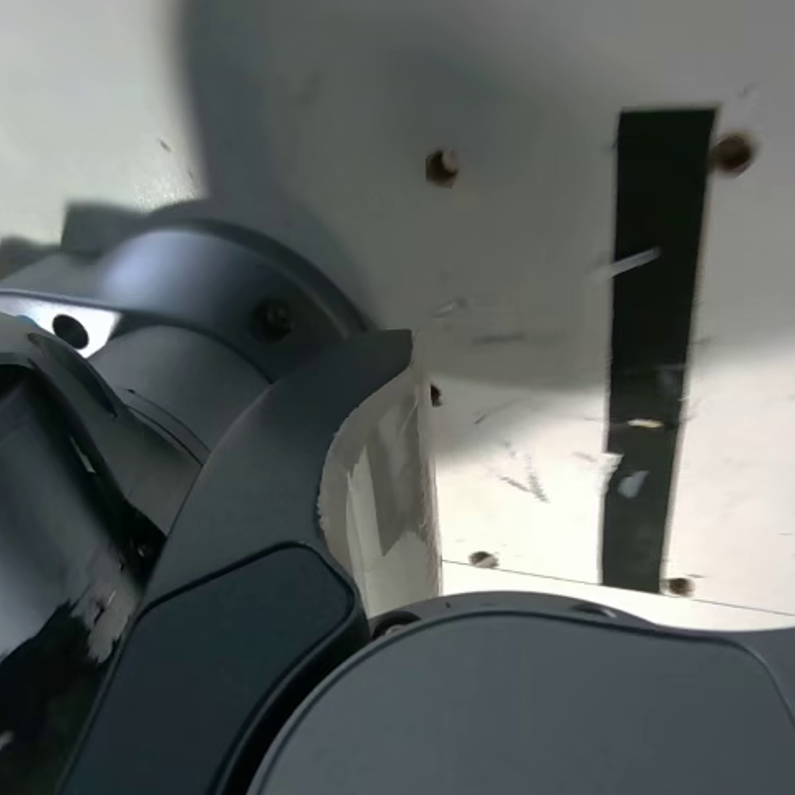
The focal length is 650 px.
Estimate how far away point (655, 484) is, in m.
0.191
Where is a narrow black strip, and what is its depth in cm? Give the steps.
Location: (658, 332)
Opposite edges: (610, 342), (688, 351)
Size in the image = sqrt((688 - 610)^2 + (351 - 342)^2) = 79 px
Physical size: about 1.9 cm
Depth = focal length * physical size / size in the image = 650 * 1.9 / 79 = 15.6 cm
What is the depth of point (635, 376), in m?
0.173
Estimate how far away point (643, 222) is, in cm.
15.0
